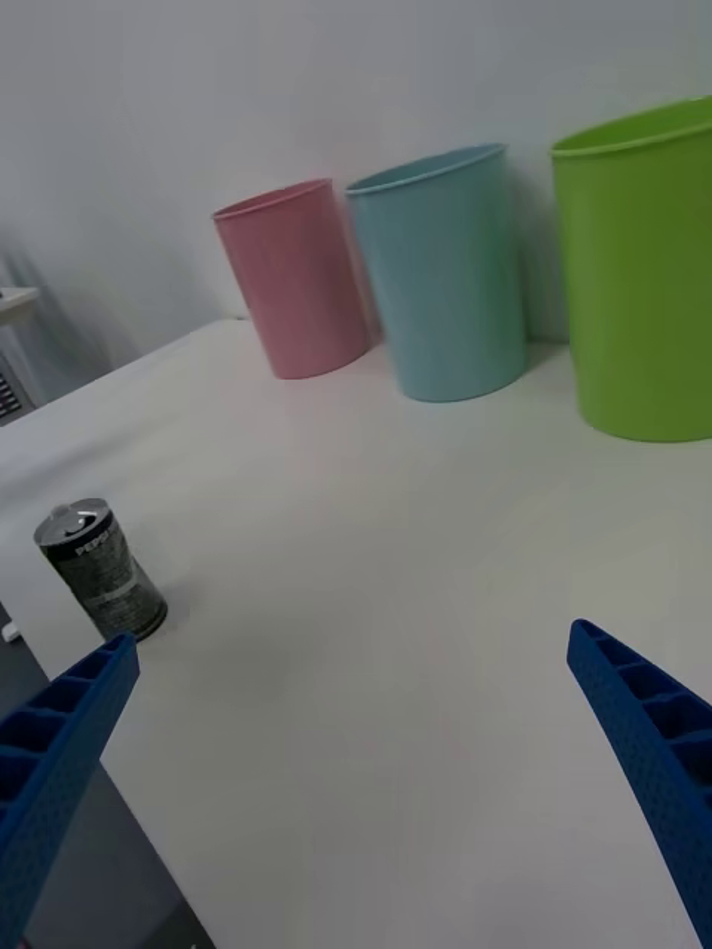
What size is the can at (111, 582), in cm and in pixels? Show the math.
True span ≈ 11.2 cm
Edge pixels: (60, 506), (147, 635)
Span in the image = sqrt((147 - 60)^2 + (635 - 506)^2) = 156 px
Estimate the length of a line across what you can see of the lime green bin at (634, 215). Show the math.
True span ≈ 25.9 cm
Edge pixels: (631, 116), (631, 438)
Span in the image = 438 - 116 = 322 px
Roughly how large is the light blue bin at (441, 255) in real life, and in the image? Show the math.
True span ≈ 26.6 cm
Edge pixels: (422, 159), (480, 393)
Span in the image = sqrt((480 - 422)^2 + (393 - 159)^2) = 241 px
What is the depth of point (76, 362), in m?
2.270
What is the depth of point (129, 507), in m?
0.614
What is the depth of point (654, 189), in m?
0.365
